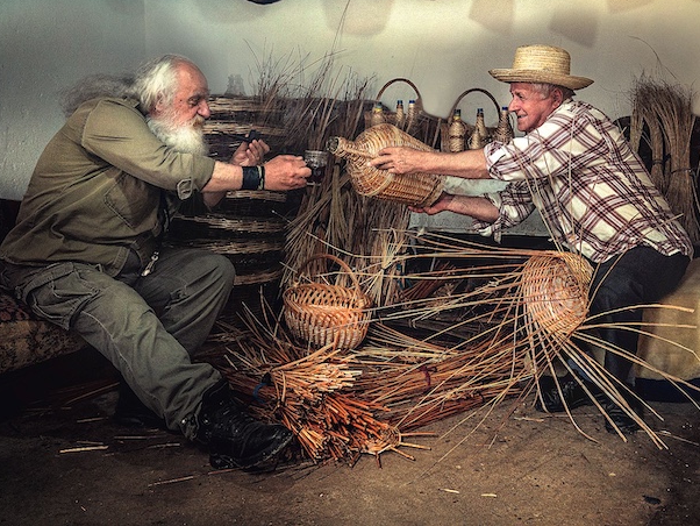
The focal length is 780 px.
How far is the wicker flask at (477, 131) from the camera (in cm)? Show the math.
Endpoints: (481, 108), (473, 150)
Physical size ≈ 26.5 cm
Apparent size = √((481 - 473)² + (150 - 108)²) = 43 px
Depth = focal length · physical size / apparent size = 780 · 26.5 / 43 = 480.7 cm
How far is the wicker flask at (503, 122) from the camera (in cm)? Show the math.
Endpoints: (506, 106), (502, 143)
Physical size ≈ 23.2 cm
Apparent size = √((506 - 502)² + (143 - 106)²) = 37 px
Depth = focal length · physical size / apparent size = 780 · 23.2 / 37 = 489.1 cm
